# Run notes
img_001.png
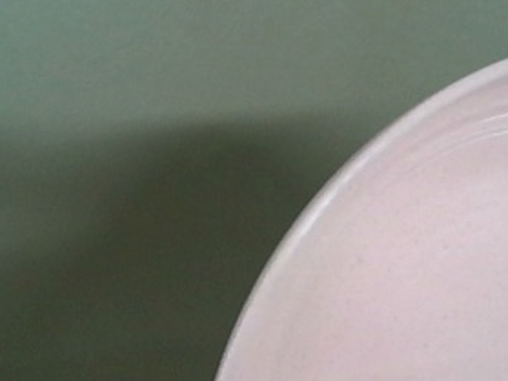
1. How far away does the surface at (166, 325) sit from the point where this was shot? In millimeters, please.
343
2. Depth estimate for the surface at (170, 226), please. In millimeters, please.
335
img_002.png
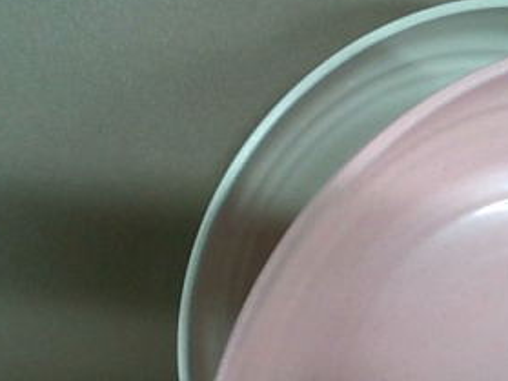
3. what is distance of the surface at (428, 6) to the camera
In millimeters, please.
222
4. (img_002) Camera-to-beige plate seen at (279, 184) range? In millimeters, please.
210
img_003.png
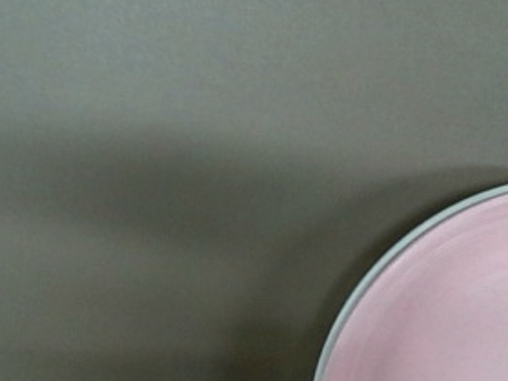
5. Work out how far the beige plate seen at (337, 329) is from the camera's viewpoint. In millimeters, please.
284
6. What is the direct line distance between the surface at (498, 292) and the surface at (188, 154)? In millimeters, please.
144
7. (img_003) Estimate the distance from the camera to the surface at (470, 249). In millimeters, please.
291
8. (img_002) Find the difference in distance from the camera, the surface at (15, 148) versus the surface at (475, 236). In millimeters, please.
36
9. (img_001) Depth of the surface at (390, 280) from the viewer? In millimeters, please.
158
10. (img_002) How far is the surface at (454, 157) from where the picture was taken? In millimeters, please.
157
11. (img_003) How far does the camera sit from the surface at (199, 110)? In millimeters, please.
279
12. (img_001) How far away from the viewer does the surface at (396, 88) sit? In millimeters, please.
371
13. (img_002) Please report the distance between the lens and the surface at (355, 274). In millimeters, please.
158
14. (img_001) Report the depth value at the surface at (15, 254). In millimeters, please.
307
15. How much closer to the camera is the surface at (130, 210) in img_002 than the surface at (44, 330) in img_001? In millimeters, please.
107
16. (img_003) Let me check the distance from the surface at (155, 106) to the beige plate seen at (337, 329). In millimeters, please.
115
